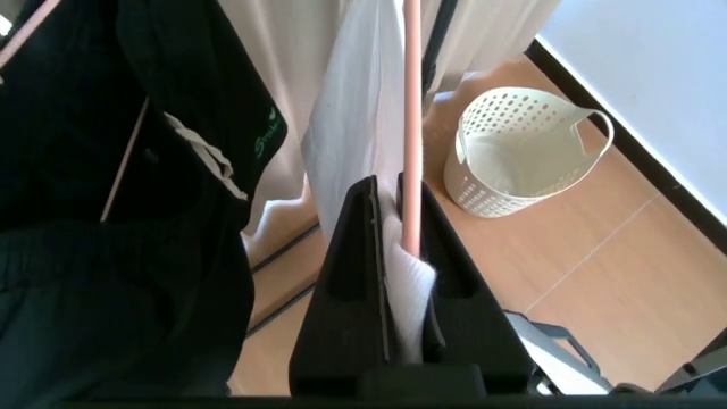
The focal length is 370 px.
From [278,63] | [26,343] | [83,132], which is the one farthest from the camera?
[278,63]

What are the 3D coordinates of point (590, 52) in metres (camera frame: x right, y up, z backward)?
(0.850, 0.557, -1.354)

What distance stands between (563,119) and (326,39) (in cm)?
86.8

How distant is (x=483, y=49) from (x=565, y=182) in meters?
0.565

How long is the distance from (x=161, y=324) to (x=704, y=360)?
0.581 m

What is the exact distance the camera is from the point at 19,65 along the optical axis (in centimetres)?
22.3

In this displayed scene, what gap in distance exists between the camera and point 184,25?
1.073 ft

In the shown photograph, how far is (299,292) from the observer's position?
4.125ft

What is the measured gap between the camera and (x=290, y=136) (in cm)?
101.1

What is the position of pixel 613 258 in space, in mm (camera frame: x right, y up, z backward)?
(935, -207, -1346)

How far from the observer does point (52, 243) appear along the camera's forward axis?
9.26 inches

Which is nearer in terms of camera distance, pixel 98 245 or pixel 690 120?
pixel 98 245

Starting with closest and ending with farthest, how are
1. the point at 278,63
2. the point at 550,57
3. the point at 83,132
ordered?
1. the point at 83,132
2. the point at 278,63
3. the point at 550,57

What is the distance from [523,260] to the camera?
4.382ft

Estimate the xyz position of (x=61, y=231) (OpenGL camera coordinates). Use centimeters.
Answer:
(-19.7, -1.9, -23.9)

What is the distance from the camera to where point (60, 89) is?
0.257 m

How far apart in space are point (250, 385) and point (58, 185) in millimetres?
1081

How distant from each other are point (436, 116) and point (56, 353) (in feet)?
4.680

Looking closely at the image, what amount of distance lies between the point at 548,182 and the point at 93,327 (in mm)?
1277

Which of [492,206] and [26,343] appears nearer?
[26,343]

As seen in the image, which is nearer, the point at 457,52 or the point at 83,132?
the point at 83,132

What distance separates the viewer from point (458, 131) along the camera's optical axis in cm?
108.1

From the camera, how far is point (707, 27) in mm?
1022
